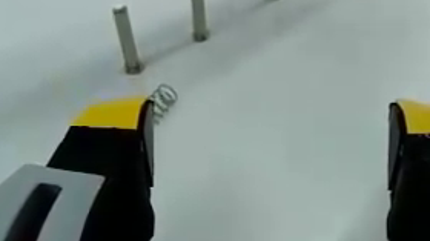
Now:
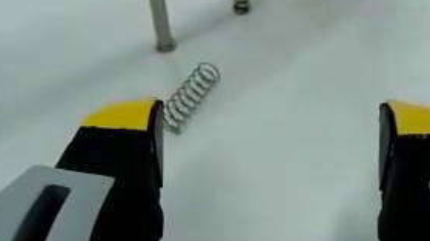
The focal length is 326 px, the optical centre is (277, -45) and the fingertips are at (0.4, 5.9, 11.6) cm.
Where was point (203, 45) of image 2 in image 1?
[170, 66]
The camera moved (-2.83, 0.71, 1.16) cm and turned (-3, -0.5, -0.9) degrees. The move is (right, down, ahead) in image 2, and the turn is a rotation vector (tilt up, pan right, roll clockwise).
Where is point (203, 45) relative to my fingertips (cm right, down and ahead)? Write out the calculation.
Same point in image 1: (170, 66)
Lens distortion: too large to triangulate
Estimated depth ≈ 23.9 cm
Right of the camera ≈ -5.6 cm
Down from the camera ≈ 6.9 cm
Offset = (right, down, depth) - fingertips = (-5.6, 6.9, 23.9) - (0.4, 5.9, 11.6) = (-6.0, 1.0, 12.3) cm
Between the fingers? no
